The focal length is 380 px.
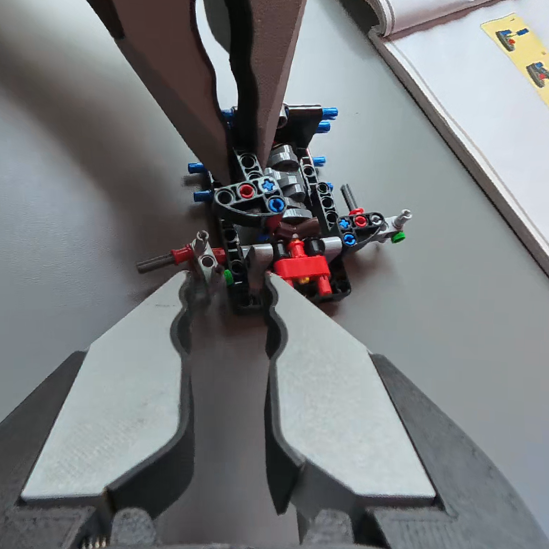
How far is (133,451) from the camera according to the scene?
2.53 inches

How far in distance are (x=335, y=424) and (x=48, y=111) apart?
0.647ft

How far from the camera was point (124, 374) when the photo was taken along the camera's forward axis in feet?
0.27

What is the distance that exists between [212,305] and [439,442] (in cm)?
11.7

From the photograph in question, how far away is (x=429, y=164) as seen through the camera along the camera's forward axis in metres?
0.24

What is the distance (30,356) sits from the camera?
0.14 meters

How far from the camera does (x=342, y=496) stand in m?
0.06

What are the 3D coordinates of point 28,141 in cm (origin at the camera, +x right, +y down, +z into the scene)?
(-11.7, -6.1, 17.6)

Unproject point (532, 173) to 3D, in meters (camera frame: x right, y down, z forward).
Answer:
(0.151, -0.056, 0.258)

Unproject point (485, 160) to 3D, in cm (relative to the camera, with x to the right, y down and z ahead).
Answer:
(12.0, -6.3, 24.9)

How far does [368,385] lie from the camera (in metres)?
0.09

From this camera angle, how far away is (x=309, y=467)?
0.215ft

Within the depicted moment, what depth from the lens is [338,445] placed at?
0.07 metres

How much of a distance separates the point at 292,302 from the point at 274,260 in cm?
5.1

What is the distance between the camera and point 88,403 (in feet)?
0.24
